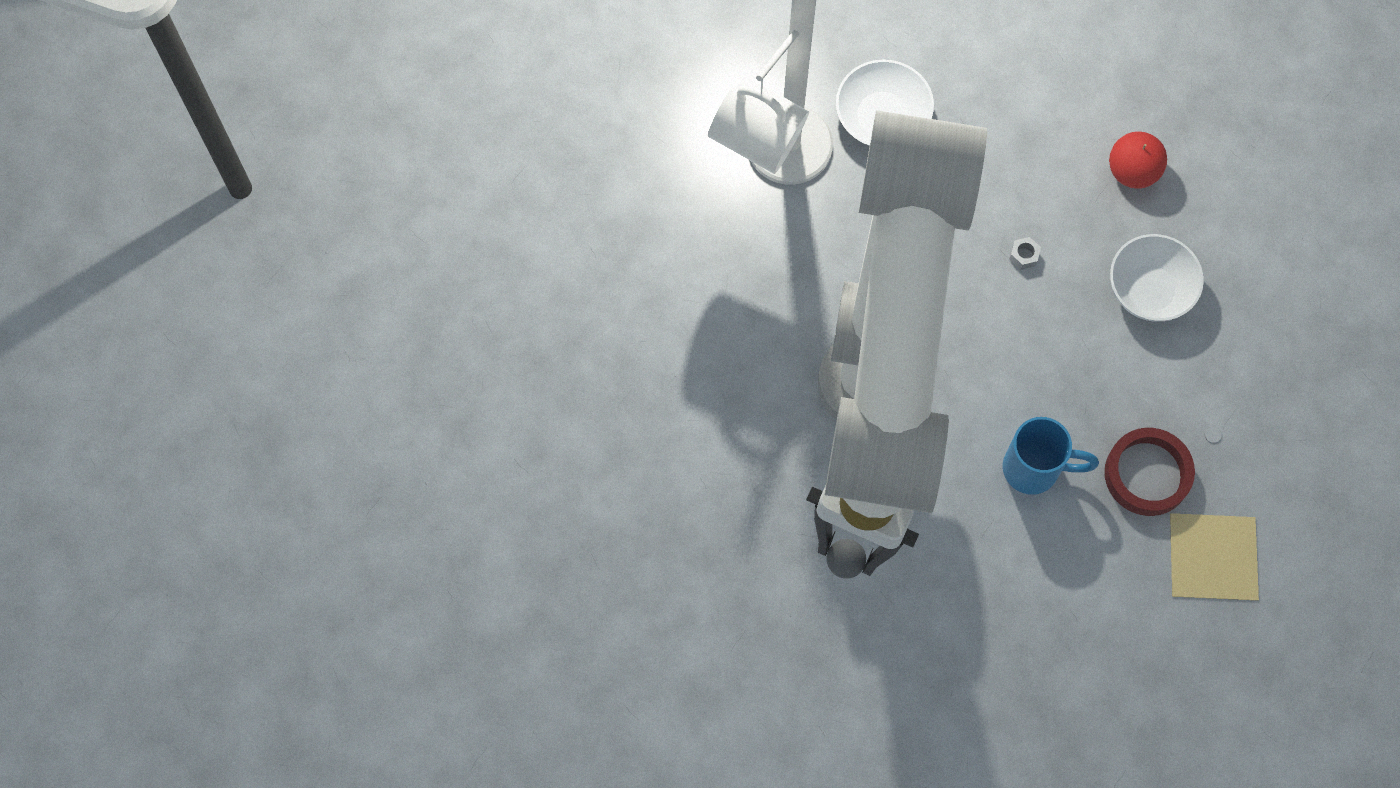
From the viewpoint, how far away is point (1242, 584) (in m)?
2.36

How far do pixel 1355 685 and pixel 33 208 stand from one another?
1637mm

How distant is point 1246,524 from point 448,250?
0.98 metres

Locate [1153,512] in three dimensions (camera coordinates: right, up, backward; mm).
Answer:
(516, -135, -2370)

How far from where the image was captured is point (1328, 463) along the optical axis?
7.888ft

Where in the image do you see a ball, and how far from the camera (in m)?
[846, 558], 2.065 m

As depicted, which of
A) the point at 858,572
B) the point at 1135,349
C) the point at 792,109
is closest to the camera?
the point at 858,572

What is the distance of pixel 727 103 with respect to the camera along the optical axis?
2.26m

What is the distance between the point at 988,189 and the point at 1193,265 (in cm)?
25.9

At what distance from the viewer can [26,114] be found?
2544mm

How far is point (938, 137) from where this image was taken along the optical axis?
173.5cm

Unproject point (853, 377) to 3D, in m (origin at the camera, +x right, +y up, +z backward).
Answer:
(0.172, 0.019, -2.335)

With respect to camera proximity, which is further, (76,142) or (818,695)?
(76,142)

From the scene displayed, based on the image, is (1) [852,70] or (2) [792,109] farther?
(1) [852,70]

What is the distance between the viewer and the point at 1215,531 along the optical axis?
2.38 m

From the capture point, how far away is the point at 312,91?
255.5cm

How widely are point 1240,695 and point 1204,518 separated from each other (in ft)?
0.67

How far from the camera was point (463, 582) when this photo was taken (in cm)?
235.7
